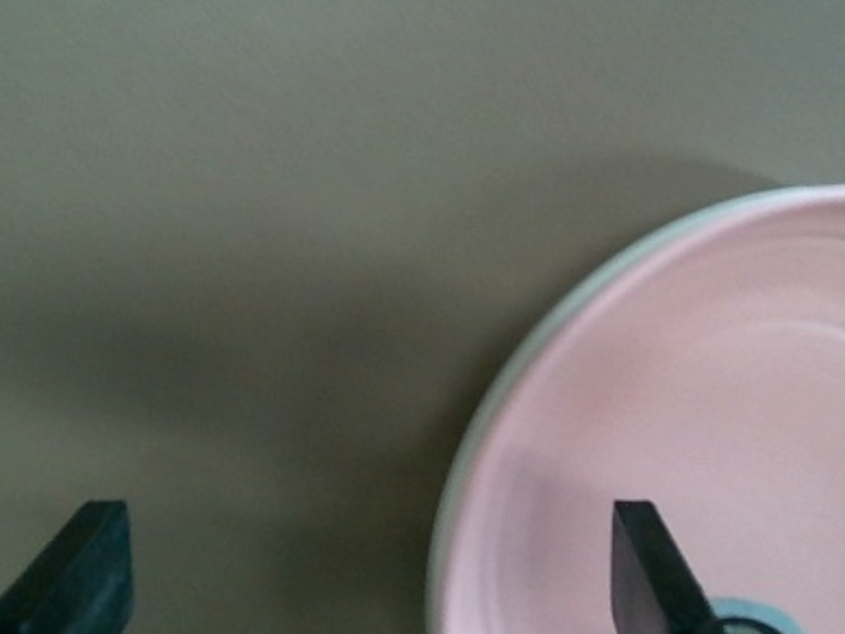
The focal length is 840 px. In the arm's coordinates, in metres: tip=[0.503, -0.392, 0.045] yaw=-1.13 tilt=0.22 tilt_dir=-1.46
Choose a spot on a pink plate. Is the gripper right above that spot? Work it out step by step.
Pink plate: at (806, 454)
Where the gripper would land: (342, 418)
Error right in the picture: about 0.126 m
Error up in the picture: about -0.021 m
Picture right, in the arm's axes = (cos(yaw), sin(yaw)) = (cos(-1.13), sin(-1.13)) = (0.427, -0.904)
Picture up, in the arm's axes = (-sin(yaw), cos(yaw)) = (0.904, 0.427)
Move = error right * picture right + error up * picture up = 0.126 * (0.427, -0.904) + (-0.021) * (0.904, 0.427) = (0.035, -0.123) m
Goal = tip + move = (0.503, -0.392) + (0.035, -0.123) = (0.538, -0.515) m
Length of the move = sqrt(0.035^2 + (-0.123)^2) = 0.128 m
Lined up (within 0.02 m)? 0.128 >= 0.02, so no
